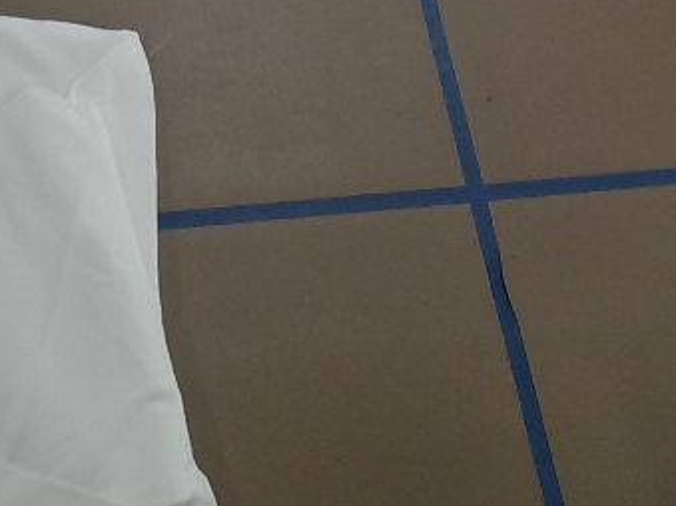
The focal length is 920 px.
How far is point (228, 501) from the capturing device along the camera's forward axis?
1.392ft

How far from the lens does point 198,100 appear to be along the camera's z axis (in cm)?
49.6

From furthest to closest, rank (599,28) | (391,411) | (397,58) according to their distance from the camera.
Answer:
1. (599,28)
2. (397,58)
3. (391,411)

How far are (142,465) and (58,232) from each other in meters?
0.122

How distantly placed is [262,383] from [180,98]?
162 millimetres

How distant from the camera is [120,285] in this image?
0.442m

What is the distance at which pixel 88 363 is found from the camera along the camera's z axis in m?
0.426

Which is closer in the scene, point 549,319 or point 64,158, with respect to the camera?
point 64,158

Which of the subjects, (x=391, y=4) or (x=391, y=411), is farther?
(x=391, y=4)

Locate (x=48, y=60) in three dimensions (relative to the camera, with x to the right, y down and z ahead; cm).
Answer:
(-15.4, -10.3, 47.9)

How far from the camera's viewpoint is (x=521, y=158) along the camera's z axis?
52.9 cm

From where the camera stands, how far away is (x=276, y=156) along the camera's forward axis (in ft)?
1.624

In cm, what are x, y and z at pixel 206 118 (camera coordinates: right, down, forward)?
(-7.1, -7.3, 49.4)

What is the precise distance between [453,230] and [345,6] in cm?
14.7

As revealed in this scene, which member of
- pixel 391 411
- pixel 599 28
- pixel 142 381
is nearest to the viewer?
pixel 142 381

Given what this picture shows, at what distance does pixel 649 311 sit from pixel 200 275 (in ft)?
0.782

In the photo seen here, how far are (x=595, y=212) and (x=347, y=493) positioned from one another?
21.1 centimetres

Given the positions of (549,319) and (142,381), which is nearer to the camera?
(142,381)

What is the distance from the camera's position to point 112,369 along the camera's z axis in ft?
1.401

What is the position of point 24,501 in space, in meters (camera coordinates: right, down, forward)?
(-0.139, 0.111, 0.398)

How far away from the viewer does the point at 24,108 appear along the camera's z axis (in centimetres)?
46.7

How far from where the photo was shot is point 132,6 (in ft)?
1.668

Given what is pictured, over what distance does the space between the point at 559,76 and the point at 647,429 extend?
8.10 inches
